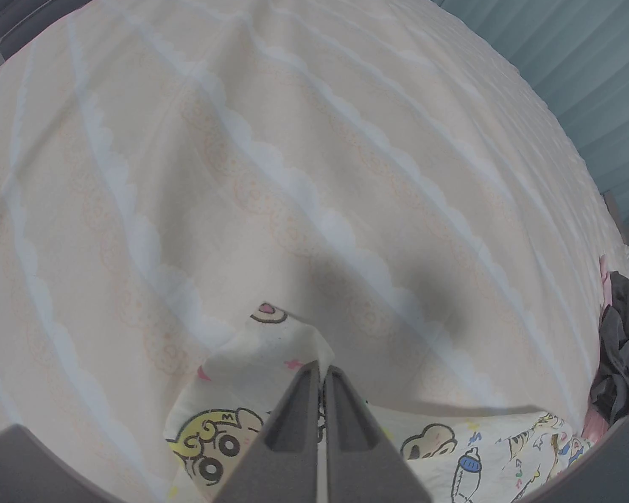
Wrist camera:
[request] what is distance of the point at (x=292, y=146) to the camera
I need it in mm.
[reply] 119 millimetres or so.
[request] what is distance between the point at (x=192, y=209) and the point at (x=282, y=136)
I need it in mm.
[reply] roughly 66 millimetres
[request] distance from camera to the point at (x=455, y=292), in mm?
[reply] The point at (x=455, y=292) sits about 119 millimetres away.
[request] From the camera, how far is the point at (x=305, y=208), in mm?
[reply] It's about 110 millimetres away.
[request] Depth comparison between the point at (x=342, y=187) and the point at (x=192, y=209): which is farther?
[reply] The farther one is the point at (x=342, y=187).
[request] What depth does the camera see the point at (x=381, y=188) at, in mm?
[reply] Approximately 126 millimetres.
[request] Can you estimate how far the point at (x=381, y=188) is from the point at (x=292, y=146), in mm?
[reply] About 57 millimetres apart.
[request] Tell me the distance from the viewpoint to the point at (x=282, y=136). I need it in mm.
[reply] I'd estimate 119 millimetres.
